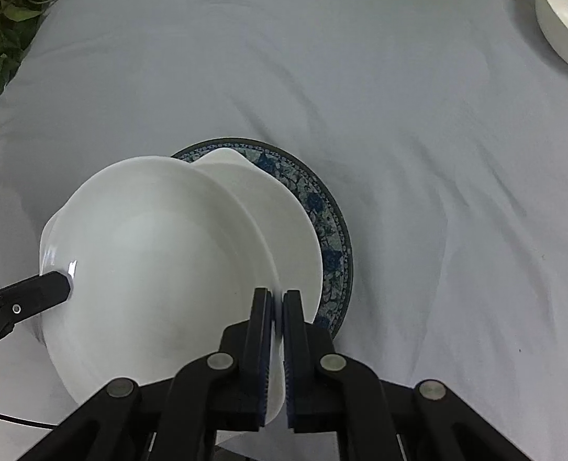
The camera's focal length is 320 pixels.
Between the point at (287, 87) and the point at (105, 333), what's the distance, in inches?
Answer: 8.1 in.
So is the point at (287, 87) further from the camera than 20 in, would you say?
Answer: No.
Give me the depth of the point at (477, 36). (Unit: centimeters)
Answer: 18.5 cm.
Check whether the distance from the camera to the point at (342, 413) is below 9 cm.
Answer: Yes.
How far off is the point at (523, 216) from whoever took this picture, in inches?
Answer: 6.8 in.
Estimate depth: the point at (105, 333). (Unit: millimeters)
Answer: 159 mm.
